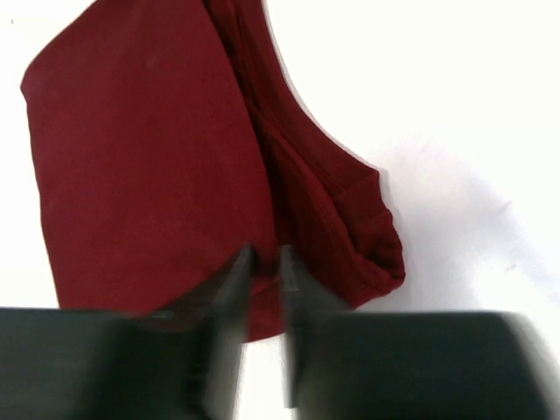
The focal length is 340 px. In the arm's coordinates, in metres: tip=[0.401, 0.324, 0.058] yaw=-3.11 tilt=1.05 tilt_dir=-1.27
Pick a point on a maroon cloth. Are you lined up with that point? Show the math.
Maroon cloth: pixel (171, 164)
Spot straight below the gripper: (297, 252)
Gap right in the image ≈ -0.067 m
Gap up in the image ≈ 0.050 m
Image right, in the arm's axes = (cos(yaw), sin(yaw)) = (cos(-3.11), sin(-3.11)) = (-1.000, -0.032)
Image up, in the arm's axes = (-sin(yaw), cos(yaw)) = (0.032, -1.000)
Move = gap right * image right + gap up * image up = -0.067 * (-1.000, -0.032) + 0.050 * (0.032, -1.000) = (0.069, -0.048) m
New position = tip + move = (0.401, 0.324) + (0.069, -0.048) = (0.470, 0.276) m
Distance to move = sqrt(0.069^2 + (-0.048)^2) = 0.084 m
Lined up (within 0.02 m)? 0.084 >= 0.02, so no
